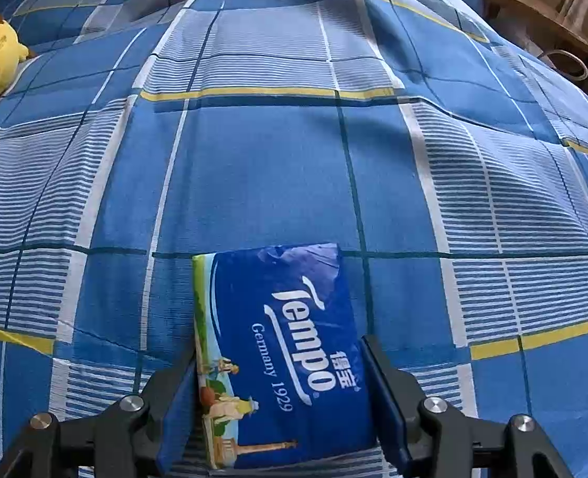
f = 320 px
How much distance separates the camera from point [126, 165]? Approx. 15.3 centimeters
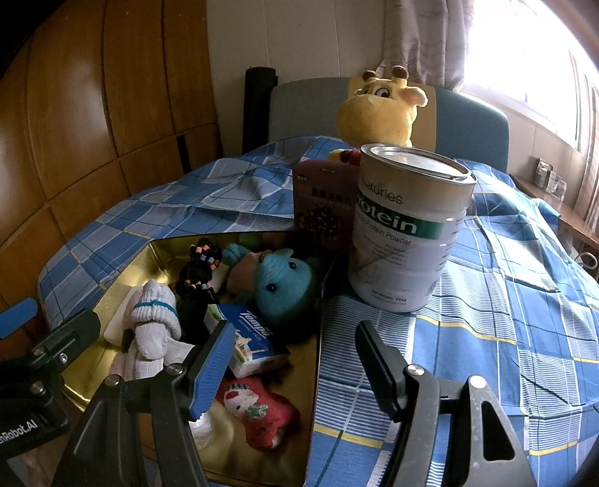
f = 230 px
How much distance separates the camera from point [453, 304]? Approx. 24.1 centimeters
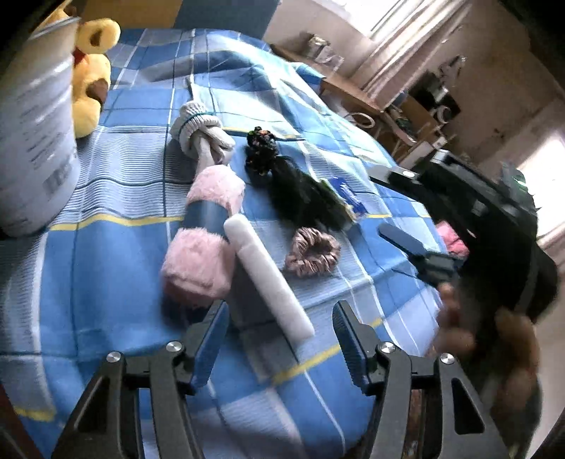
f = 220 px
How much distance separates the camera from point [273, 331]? Approx. 17.3 centimeters
